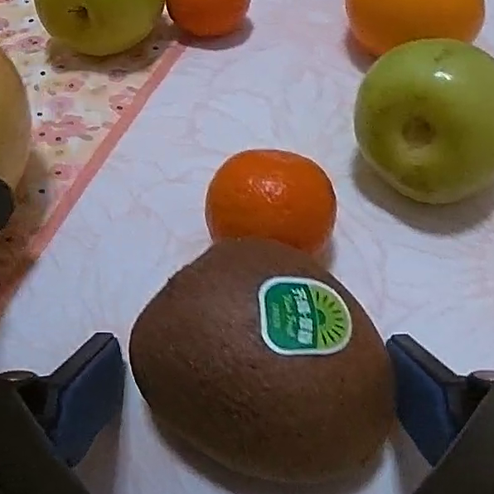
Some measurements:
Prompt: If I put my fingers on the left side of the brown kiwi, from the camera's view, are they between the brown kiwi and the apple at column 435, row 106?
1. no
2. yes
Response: 1

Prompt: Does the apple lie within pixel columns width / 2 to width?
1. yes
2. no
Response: 1

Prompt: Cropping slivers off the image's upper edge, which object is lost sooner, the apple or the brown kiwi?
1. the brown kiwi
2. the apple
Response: 2

